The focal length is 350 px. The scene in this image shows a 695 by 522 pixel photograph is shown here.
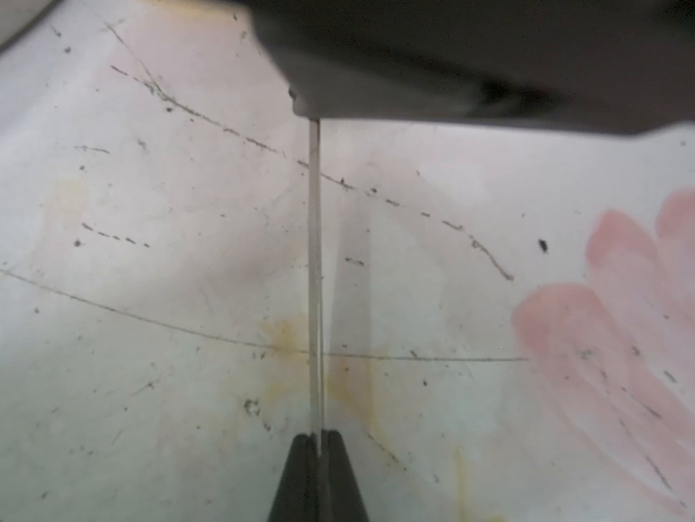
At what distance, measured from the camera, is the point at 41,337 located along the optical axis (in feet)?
0.307

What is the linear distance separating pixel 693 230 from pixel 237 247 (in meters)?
0.168

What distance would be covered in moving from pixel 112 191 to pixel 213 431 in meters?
0.076

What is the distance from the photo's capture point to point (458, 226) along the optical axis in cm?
12.7

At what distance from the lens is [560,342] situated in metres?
0.124

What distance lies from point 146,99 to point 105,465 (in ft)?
0.349

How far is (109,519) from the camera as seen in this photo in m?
0.087

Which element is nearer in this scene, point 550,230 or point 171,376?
point 171,376

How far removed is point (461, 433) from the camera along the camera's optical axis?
110 mm

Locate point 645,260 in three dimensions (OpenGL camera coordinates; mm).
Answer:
(106, 0, -138)

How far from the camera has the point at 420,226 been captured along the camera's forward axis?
0.124 meters

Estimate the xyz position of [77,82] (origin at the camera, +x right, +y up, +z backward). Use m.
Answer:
(-0.093, 0.057, -0.113)

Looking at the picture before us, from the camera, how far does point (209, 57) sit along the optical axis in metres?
0.124

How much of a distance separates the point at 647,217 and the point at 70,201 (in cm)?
20.2

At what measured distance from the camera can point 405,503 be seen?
0.336 feet

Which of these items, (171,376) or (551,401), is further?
(551,401)

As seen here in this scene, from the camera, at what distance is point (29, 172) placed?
0.338 feet

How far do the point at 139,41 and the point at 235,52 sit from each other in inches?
1.35

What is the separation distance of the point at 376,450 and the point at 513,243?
7.9 cm

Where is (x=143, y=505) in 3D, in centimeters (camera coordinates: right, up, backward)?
(-5.4, -6.0, -8.9)
